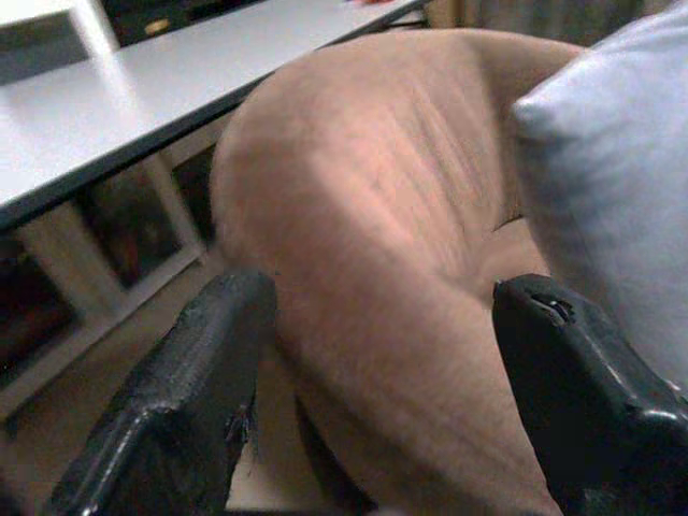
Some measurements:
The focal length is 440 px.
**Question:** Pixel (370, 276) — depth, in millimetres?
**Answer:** 312

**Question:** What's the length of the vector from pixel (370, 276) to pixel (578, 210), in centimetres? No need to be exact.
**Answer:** 14

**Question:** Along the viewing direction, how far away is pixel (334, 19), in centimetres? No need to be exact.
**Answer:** 90

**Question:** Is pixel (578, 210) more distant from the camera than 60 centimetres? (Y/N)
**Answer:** N

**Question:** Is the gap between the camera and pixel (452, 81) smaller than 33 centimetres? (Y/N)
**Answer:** N

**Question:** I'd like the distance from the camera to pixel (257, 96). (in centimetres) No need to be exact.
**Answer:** 51

